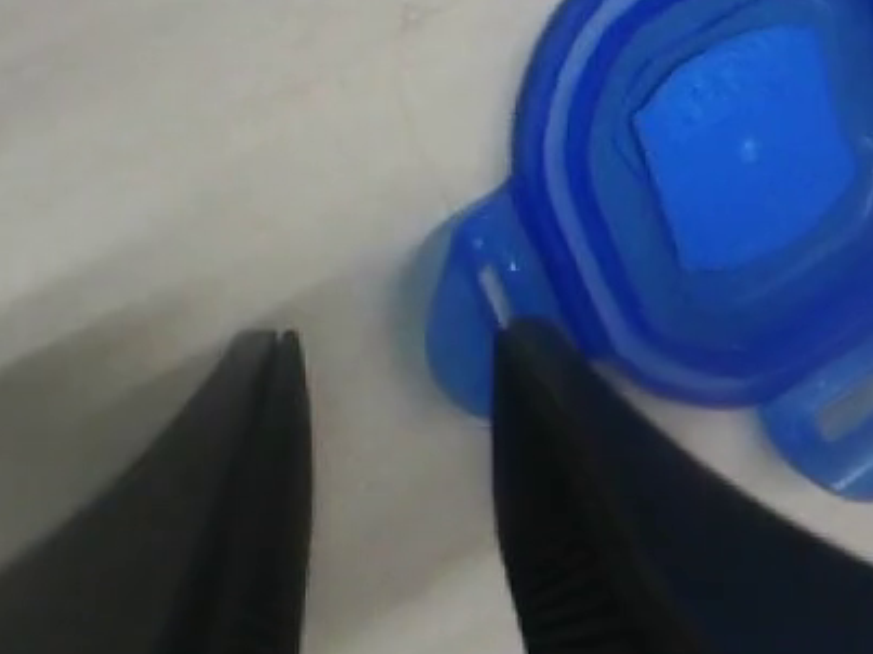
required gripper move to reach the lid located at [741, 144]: 0.054 m right, 0.016 m up and 0.058 m forward.
